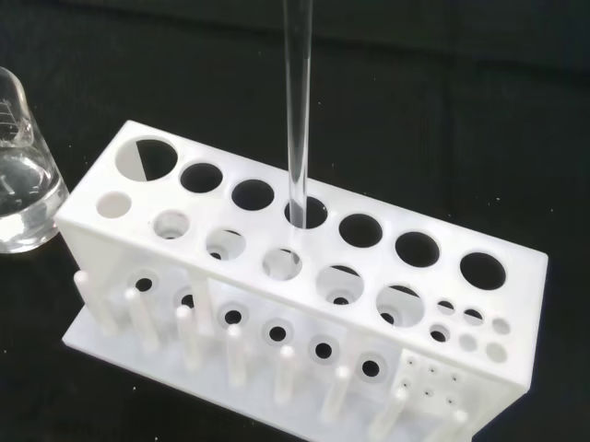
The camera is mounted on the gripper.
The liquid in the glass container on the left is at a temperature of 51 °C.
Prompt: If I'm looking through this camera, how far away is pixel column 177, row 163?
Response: about 289 millimeters

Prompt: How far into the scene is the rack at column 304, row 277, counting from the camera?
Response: about 256 millimeters

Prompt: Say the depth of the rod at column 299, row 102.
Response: about 193 millimeters

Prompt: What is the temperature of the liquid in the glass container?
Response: 51 °C

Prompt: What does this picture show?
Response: A white test tube rack with holes and pegs stands on a dark surface, with a clear glass tube or rod upright in one of its holes and part of a glass container of clear liquid at the left.

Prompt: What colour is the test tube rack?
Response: The rack is white.

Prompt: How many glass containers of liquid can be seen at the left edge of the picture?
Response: There is one.

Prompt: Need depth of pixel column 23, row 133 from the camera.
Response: about 294 millimeters

